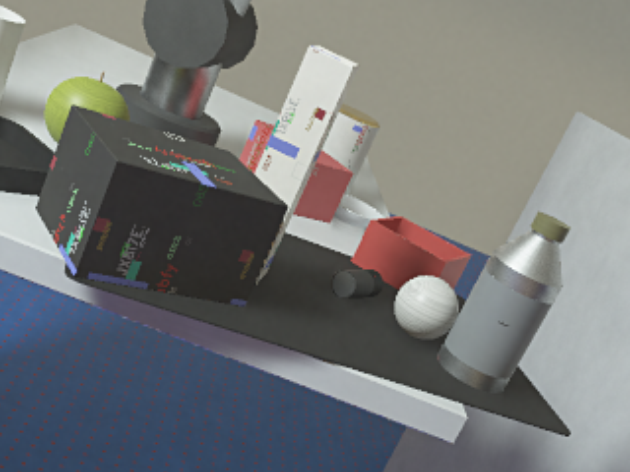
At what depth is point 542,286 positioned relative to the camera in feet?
2.397

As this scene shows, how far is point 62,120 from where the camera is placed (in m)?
0.845

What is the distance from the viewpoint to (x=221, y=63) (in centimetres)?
108.7

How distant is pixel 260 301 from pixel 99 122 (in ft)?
0.609

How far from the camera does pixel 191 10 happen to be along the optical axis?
1029 mm

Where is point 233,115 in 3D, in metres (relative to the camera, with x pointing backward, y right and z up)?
(-1.430, -0.127, 0.187)

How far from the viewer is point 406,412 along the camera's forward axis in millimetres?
694

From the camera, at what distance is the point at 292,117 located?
2.372ft

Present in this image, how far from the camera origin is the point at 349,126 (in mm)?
1158

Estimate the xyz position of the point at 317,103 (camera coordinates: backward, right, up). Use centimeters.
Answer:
(-71.8, 0.2, 10.3)

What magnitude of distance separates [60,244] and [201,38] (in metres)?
0.445

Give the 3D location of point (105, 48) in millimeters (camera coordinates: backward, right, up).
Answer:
(-1485, -335, 299)

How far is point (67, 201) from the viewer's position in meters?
0.655

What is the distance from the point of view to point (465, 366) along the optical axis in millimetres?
754
